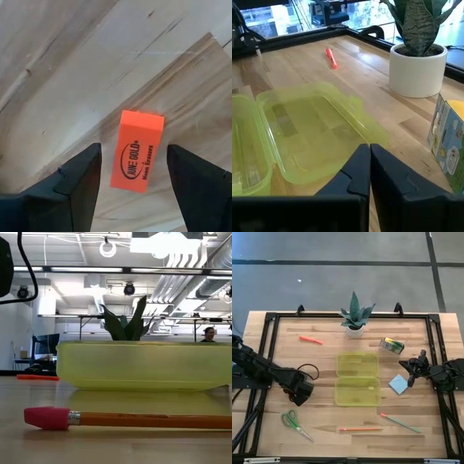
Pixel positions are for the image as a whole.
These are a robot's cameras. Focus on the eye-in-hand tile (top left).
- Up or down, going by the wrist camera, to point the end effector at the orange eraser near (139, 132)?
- Up
